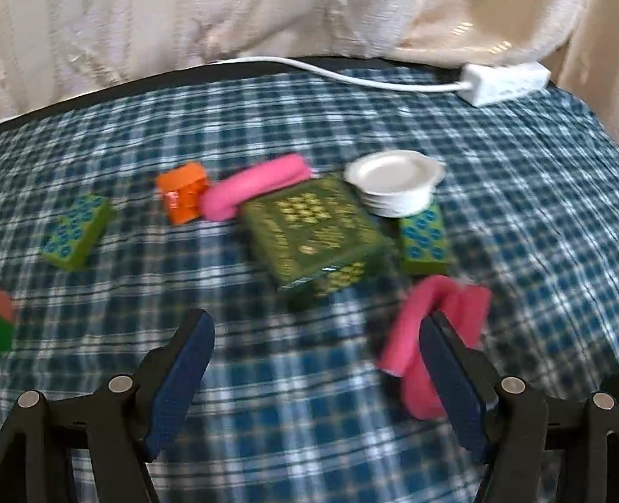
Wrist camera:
Query: Quick one: depth of the blue-and-white checked tablecloth at (314,459)?
a) 145 millimeters b) 91 millimeters
Result: a
Query: distance camera the dark green patterned box at (314,241)
a) 85 millimeters b) 58 millimeters c) 125 millimeters d) 183 millimeters
Result: d
Query: Out of the spot at (163,427) and the folded pink cloth at (411,330), which is closer in?
a) the spot at (163,427) b) the folded pink cloth at (411,330)
Result: a
Query: Work out how far the spot at (75,313) is from the camera's viewpoint.
a) 180 millimeters b) 256 millimeters
Result: a
Query: How far is the spot at (553,301) from where the picture was taken?
a) 196 millimeters b) 416 millimeters
Result: a
